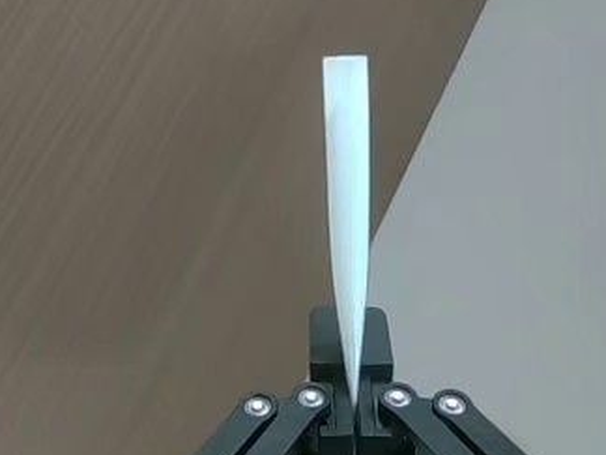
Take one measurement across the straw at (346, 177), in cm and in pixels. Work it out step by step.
Physical size ≈ 6.9 cm
Edges: (346, 55), (346, 371)
Size in the image = 371 - 55 = 316 px
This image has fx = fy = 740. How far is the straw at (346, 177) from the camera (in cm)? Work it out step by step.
Depth = focal length × physical size / size in the image = 740 × 6.9 / 316 = 16.2 cm
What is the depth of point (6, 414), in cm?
40.6
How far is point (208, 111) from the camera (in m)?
0.452
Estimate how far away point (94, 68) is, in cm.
36.0
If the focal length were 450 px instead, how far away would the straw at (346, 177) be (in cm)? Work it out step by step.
Depth = focal length × physical size / size in the image = 450 × 6.9 / 316 = 9.8 cm
